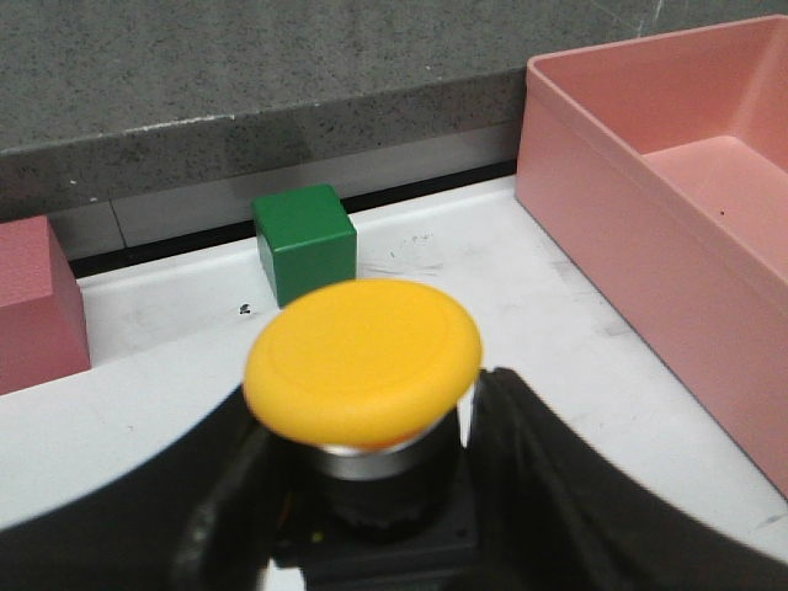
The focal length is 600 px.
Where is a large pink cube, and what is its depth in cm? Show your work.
Pixel: (42, 314)
Edge pixels: (44, 217), (44, 381)
Span in pixels = 381 - 217 = 164 px
Real span: about 8.4 cm
Depth = focal length * real span / span in pixels = 600 * 8.4 / 164 = 30.7 cm
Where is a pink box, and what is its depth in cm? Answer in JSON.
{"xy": [674, 243], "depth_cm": 30.7}
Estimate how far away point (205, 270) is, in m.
0.378
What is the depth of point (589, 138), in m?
0.344
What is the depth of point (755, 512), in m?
0.287
